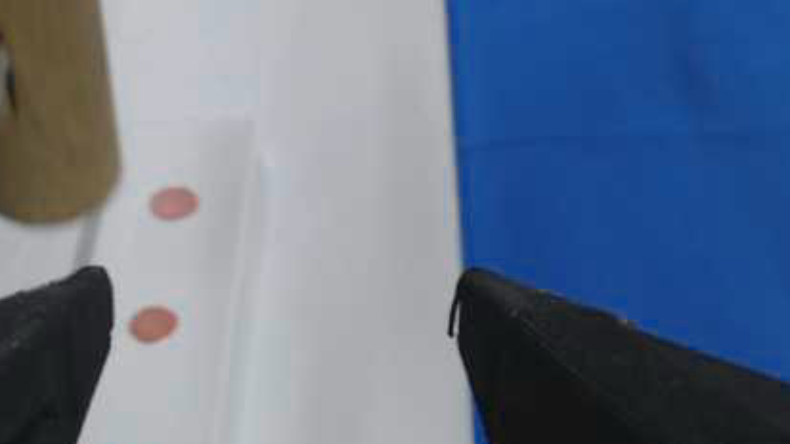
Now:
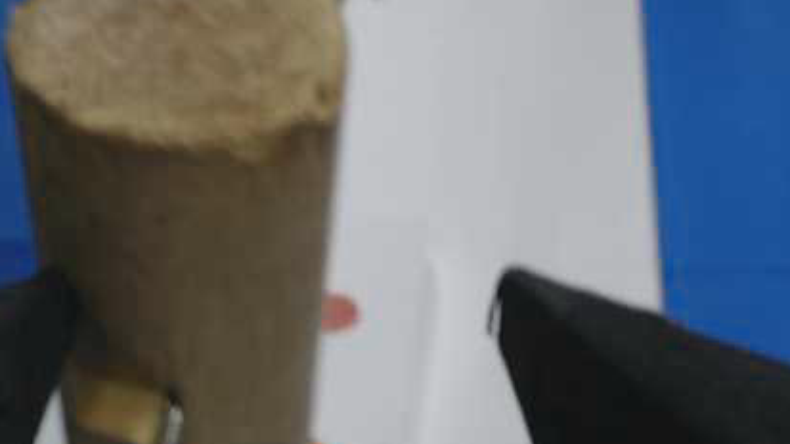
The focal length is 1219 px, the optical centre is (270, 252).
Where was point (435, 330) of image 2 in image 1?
[265, 213]
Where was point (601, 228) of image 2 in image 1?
[405, 117]
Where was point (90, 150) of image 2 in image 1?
moved
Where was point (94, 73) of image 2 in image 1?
moved
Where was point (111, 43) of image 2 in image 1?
moved
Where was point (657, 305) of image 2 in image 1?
[452, 177]
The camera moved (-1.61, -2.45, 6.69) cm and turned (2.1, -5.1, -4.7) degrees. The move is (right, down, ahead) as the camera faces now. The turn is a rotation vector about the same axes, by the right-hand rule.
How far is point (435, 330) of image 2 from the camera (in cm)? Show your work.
In image 1: (265, 213)
Lens distortion: small
With the camera's turn undone = (265, 213) rotated by (-2.1, 5.1, 4.7) degrees = (375, 262)
Parallax in y = 262 − 330 = -68 px
Pixels from centre = 262 − 252 = 10 px
Depth = (focal length × move down − pixels from centre × move ahead) / parallax = (1219 × (-2.45) − 10 × 6.69) / (-68) = (-2986.55 − 66.9) / (-68) = -3053.45 / (-68) = 44.9 cm
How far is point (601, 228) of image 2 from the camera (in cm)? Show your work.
In image 1: (405, 117)
Lens distortion: small
With the camera's turn undone = (405, 117) rotated by (-2.1, 5.1, 4.7) degrees = (524, 177)
Parallax in x = 524 − 601 = -77 px
Pixels from centre = 524 − 270 = 254 px
Depth = (focal length × move right − pixels from centre × move ahead) / parallax = (1219 × (-1.61) − 254 × 6.69) / (-77) = (-1962.59 − 1699.26) / (-77) = -3661.85 / (-77) = 47.6 cm
